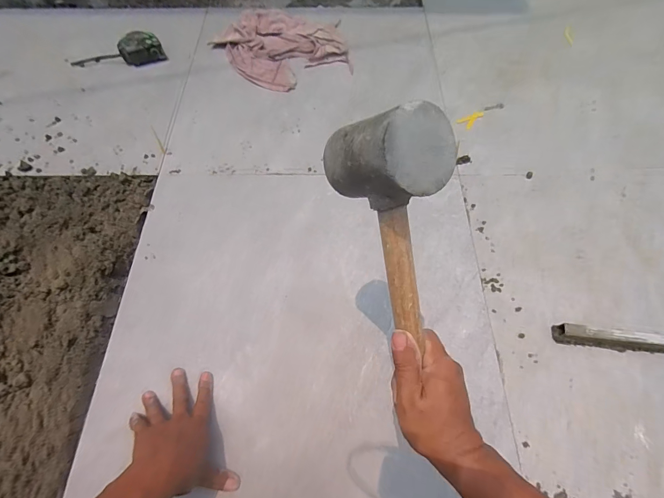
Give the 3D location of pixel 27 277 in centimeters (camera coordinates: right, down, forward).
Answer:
(-50.2, 4.7, 59.4)

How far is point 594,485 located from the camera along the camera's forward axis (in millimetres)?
456

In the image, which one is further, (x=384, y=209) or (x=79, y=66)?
(x=79, y=66)

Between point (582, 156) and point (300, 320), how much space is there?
638 millimetres

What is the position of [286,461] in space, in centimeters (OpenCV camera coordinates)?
(-6.1, 28.3, 47.3)

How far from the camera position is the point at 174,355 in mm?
548

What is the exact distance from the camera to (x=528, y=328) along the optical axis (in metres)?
0.556

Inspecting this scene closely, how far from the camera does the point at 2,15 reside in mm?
981

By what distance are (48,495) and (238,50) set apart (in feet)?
2.970

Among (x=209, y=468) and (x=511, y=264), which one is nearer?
(x=209, y=468)

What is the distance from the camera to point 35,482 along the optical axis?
46.3 cm

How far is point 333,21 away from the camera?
3.046ft

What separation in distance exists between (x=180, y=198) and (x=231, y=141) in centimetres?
16.4

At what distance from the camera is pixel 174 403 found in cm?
49.3

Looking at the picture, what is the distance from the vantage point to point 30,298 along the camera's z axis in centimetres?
58.3

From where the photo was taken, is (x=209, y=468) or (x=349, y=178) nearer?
(x=349, y=178)

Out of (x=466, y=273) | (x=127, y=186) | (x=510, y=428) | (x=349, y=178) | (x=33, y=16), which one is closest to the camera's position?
(x=349, y=178)

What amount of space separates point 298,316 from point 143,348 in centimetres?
24.2

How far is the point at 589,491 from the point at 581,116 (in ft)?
2.268

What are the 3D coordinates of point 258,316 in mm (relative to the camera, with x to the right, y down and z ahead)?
(-118, 108, 573)

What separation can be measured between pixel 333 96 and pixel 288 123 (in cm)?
12.8

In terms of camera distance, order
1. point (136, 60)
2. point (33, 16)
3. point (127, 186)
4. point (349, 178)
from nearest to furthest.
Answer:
point (349, 178), point (127, 186), point (136, 60), point (33, 16)

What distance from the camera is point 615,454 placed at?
46.8cm
